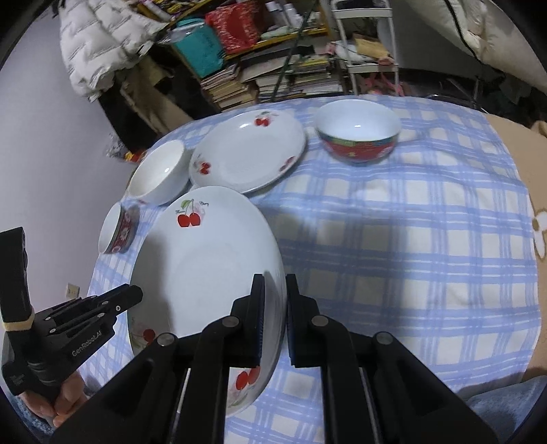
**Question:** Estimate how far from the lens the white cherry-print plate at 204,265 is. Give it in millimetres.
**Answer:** 173

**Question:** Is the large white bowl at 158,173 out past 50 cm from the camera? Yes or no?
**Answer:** No.

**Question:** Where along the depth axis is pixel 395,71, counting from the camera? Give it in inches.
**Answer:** 20.1

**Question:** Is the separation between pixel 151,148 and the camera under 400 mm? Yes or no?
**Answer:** No.

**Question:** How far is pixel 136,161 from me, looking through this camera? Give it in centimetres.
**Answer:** 101.6

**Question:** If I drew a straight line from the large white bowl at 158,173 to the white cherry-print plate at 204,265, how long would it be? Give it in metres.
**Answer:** 0.301

